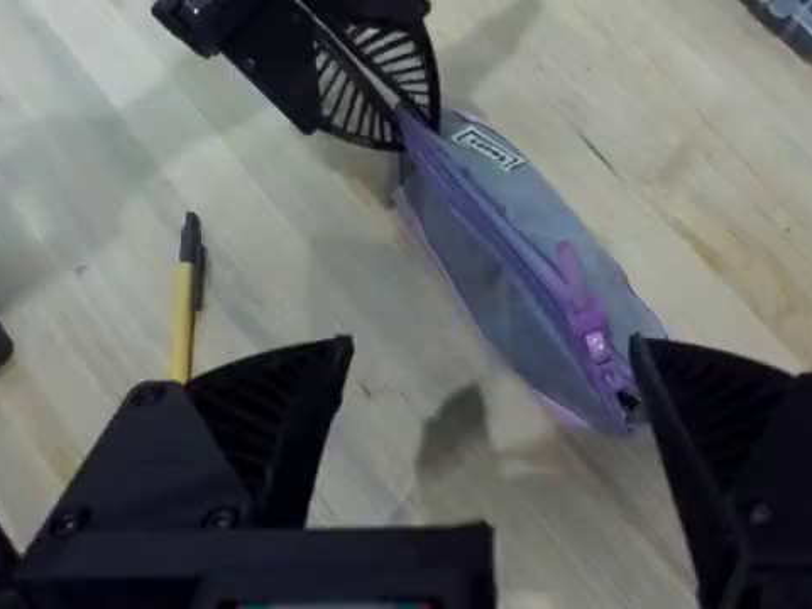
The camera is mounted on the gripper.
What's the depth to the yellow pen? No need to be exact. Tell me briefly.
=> Around 41 centimeters.
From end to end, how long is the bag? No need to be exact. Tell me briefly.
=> About 18 centimeters.
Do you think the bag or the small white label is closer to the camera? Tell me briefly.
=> It looks like the bag is nearer.
